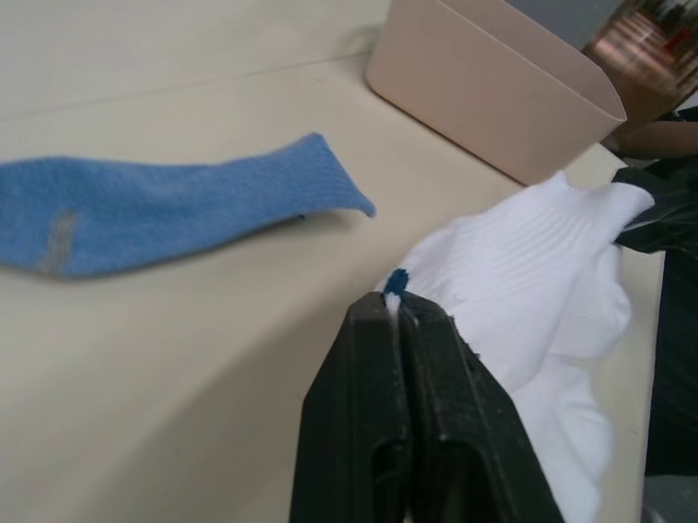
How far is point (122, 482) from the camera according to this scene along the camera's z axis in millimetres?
150

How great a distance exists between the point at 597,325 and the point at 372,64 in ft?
1.017

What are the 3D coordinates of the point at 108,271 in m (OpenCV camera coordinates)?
(-0.107, 0.005, 0.190)

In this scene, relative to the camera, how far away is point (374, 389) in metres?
0.062

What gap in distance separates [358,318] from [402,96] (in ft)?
1.196

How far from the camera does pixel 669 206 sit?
194mm

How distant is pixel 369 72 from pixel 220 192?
0.233m

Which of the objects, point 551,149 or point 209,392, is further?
point 551,149

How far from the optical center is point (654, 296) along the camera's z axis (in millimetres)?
410

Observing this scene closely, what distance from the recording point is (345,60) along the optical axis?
0.446 metres

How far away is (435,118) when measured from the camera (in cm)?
40.3

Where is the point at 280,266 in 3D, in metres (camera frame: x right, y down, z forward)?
(-0.038, 0.003, 0.237)

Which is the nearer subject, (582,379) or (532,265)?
(532,265)

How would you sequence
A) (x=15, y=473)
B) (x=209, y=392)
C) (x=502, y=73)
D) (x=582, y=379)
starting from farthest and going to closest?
1. (x=502, y=73)
2. (x=582, y=379)
3. (x=209, y=392)
4. (x=15, y=473)

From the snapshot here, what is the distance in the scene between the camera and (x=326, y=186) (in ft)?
0.829

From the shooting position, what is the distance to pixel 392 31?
0.366m

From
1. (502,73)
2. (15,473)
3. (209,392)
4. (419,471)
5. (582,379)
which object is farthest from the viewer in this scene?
(502,73)

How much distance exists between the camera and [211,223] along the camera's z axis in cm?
22.0

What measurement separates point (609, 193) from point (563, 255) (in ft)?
0.140

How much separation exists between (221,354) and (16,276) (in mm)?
91

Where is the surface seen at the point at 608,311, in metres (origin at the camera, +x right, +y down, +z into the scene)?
(0.105, 0.020, 0.173)

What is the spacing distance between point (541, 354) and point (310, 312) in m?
0.122

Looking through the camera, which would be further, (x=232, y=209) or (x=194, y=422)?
(x=232, y=209)
